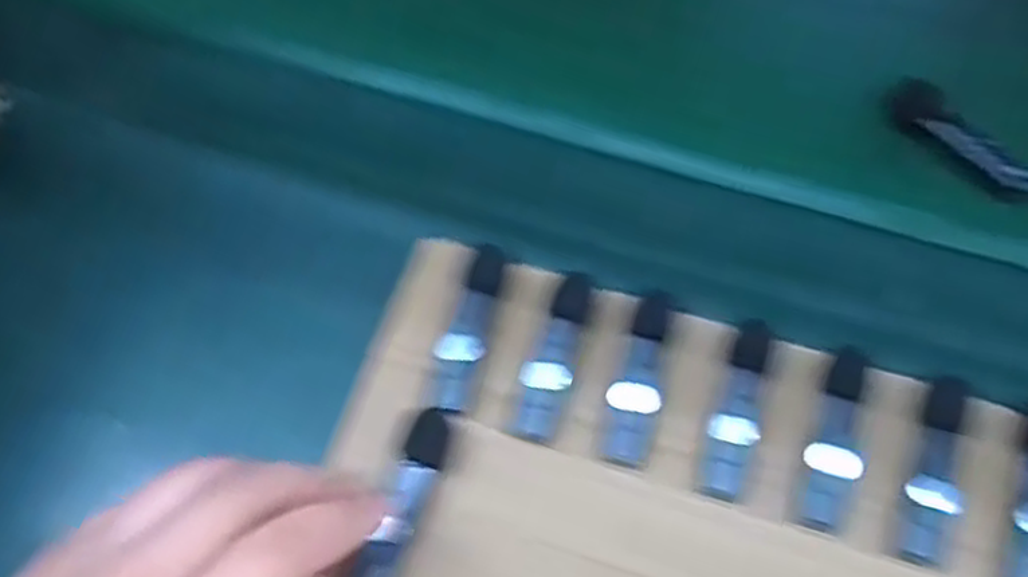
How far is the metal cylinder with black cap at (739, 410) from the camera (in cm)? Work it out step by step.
Opposite edges: (766, 324), (713, 498)
Physical size ~ 6.3 cm
Apparent size = sqrt((766 - 713)**2 + (498 - 324)**2) = 182 px
Focal length ~ 950 px
Distance from the camera = focal length * physical size / apparent size = 950 * 6.3 / 182 = 32.9 cm
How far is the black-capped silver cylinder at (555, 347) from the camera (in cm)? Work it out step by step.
Opposite edges: (583, 273), (524, 439)
Physical size ~ 6.3 cm
Apparent size = sqrt((583 - 524)**2 + (439 - 273)**2) = 176 px
Distance from the camera = focal length * physical size / apparent size = 950 * 6.3 / 176 = 34.0 cm
